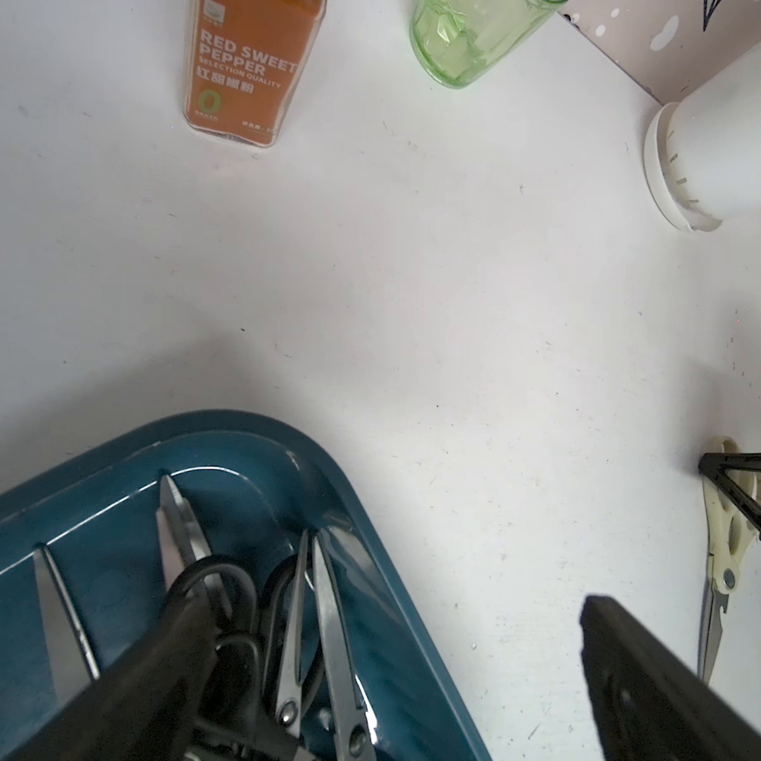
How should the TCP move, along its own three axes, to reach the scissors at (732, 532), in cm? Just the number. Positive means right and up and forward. 29, -20, 21
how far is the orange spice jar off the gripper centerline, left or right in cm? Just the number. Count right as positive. -5
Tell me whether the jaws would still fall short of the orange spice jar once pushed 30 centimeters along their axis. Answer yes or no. No.
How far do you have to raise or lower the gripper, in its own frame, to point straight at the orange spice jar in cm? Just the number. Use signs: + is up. 12
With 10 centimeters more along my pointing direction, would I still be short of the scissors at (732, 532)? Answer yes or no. Yes.
